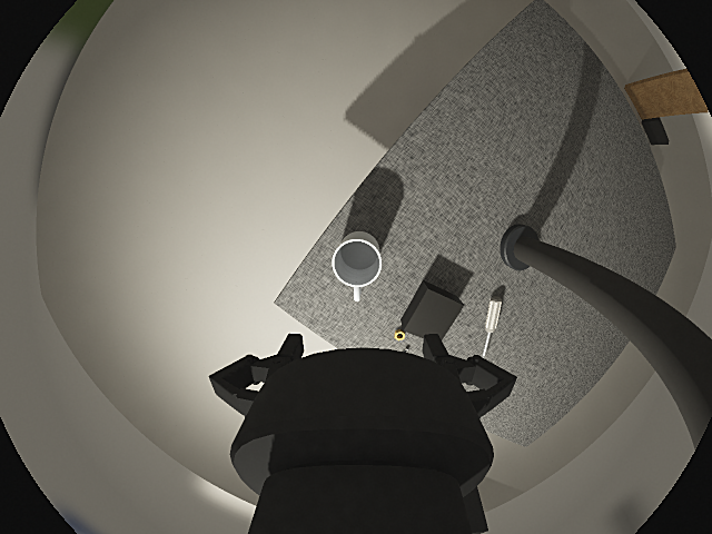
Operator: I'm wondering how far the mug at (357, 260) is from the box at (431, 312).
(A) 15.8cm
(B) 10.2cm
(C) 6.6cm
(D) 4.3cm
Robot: A
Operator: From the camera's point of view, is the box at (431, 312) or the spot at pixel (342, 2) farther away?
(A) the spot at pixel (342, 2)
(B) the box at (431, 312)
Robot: A
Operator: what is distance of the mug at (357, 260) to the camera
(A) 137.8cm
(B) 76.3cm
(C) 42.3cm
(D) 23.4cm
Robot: C
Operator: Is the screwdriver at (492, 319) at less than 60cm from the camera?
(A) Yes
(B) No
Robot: A
